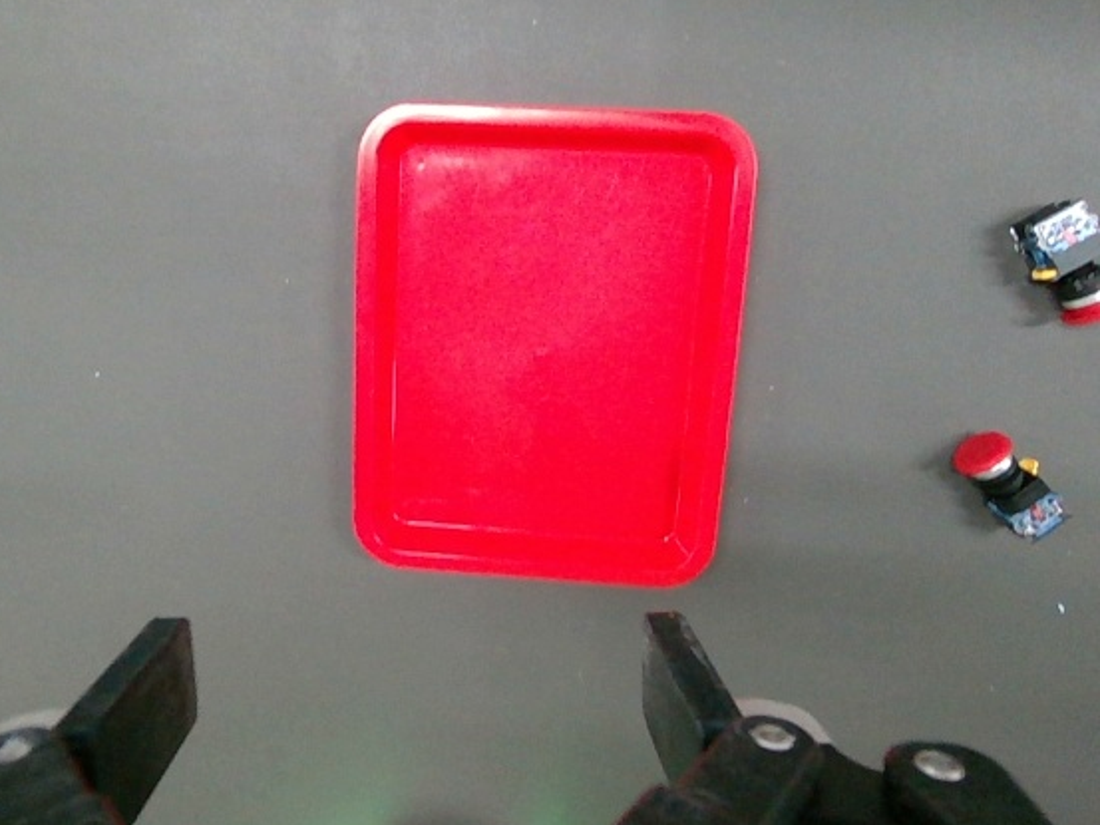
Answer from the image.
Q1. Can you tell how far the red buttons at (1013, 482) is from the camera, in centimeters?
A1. I'd say 51.9 centimeters.

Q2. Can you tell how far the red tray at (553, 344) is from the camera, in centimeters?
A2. I'd say 55.9 centimeters.

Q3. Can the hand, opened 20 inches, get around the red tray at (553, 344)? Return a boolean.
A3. True

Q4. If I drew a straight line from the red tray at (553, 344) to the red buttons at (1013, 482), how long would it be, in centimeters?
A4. Around 32.5 centimeters, point to point.

